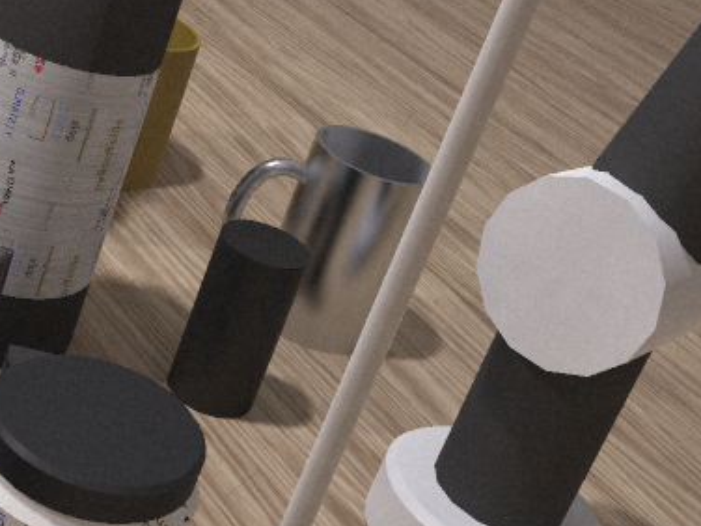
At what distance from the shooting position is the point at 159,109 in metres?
0.854

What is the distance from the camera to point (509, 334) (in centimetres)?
58.3

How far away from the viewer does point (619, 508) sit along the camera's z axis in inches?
29.57

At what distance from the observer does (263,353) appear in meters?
0.675

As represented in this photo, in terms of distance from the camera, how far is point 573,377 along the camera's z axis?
1.933ft

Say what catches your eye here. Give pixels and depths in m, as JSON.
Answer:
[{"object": "mug", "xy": [342, 226], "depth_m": 0.749}, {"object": "cylinder", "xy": [237, 318], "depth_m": 0.659}]

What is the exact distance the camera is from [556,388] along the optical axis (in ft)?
1.943

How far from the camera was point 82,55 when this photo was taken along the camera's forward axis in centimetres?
58.3

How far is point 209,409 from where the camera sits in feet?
2.232
